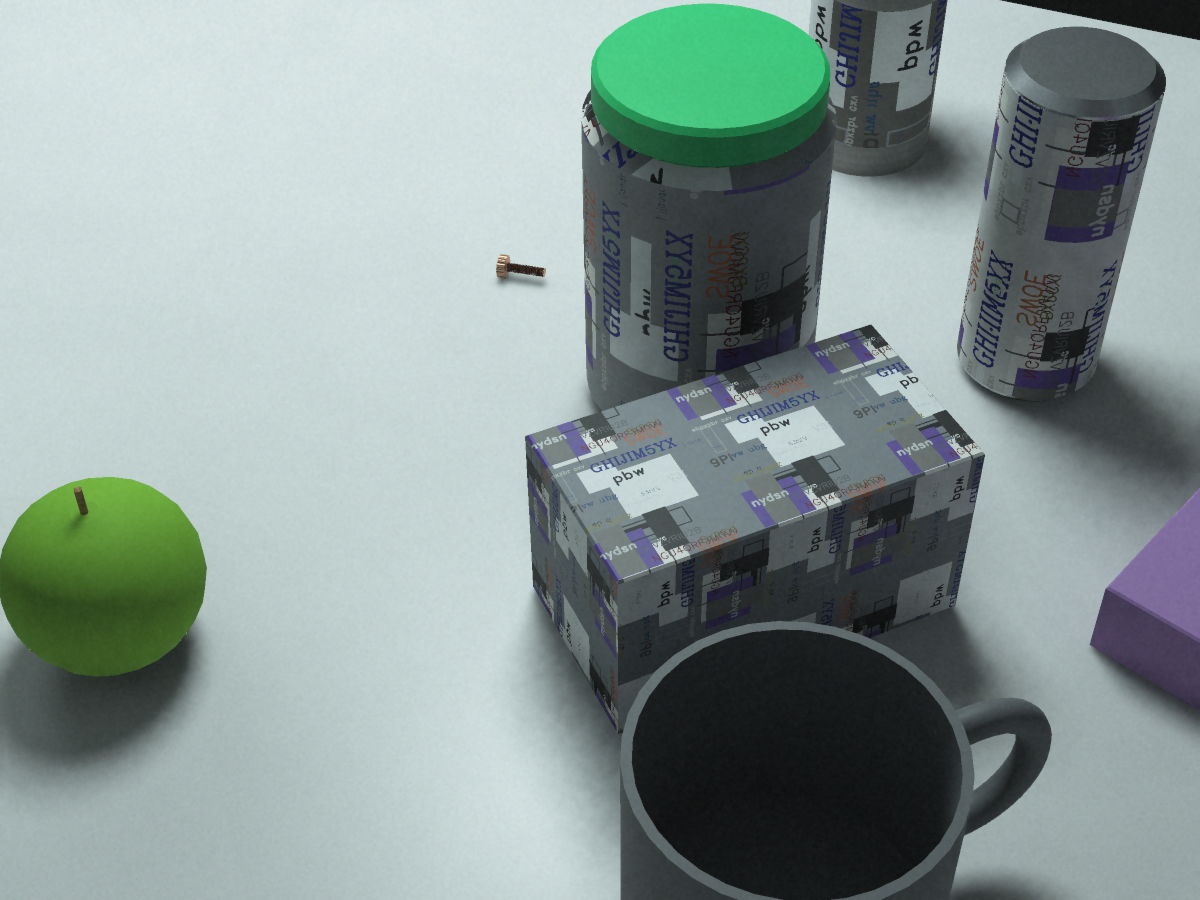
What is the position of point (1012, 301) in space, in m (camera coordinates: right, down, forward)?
(0.148, -0.053, 0.645)

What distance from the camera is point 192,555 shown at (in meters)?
0.572

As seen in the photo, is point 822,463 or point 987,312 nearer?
point 822,463

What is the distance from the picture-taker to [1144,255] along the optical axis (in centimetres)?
74.1

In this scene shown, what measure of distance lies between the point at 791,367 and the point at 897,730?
134 millimetres

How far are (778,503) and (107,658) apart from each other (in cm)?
21.4

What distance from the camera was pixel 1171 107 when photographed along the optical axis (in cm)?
81.7

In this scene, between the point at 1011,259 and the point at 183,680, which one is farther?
the point at 1011,259

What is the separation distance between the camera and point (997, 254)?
639mm

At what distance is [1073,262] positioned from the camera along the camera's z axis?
62.7 centimetres

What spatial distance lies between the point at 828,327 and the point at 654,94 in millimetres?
166

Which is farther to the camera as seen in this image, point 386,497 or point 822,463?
point 386,497

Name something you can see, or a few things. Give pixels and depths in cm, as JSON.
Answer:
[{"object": "mug", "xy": [807, 771], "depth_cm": 54.1}, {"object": "bolt", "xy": [516, 268], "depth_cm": 72.9}]

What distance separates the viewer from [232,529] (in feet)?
2.085

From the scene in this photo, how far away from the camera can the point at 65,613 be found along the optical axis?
1.804ft

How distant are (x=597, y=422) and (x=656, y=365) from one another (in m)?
0.069

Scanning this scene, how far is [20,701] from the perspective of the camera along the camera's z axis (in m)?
0.582

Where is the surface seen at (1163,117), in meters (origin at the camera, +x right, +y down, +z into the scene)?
(0.254, -0.150, 0.811)
